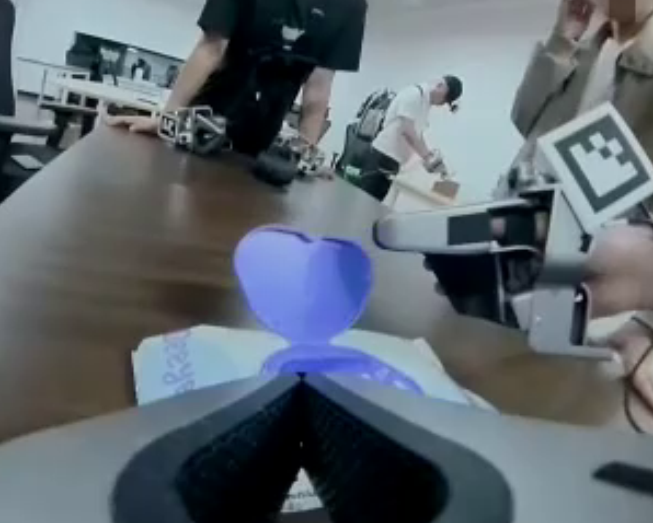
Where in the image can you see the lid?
(307, 279)

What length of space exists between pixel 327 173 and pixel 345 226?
0.484m

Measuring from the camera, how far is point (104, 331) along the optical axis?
0.191m

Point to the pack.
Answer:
(193, 357)

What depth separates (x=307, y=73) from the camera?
2.748 ft

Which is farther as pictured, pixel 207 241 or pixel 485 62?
pixel 485 62

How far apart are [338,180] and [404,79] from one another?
9.490 ft

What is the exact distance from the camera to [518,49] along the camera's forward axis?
7.266ft

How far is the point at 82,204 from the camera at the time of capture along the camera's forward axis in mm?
309

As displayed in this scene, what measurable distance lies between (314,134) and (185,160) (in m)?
0.458

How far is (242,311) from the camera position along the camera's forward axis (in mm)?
275

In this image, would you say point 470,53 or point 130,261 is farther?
point 470,53

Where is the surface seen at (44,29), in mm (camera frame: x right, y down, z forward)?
(-4287, -3413, 3200)

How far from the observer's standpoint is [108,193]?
36.2 cm

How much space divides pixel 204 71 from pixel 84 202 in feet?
1.933

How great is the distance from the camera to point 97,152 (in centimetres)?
48.1

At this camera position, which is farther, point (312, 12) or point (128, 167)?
point (312, 12)

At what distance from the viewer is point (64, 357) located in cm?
16.0

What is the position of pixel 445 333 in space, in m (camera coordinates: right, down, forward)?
(0.135, 0.084, 0.372)
